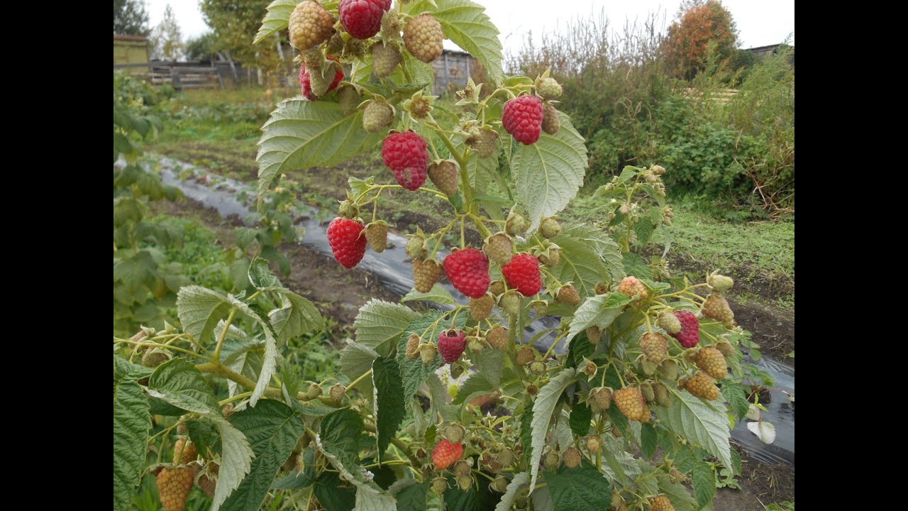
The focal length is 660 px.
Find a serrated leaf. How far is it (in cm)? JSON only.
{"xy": [308, 138], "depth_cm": 34.9}
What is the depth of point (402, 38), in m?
0.323
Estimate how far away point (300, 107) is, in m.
0.346
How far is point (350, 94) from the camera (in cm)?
33.5
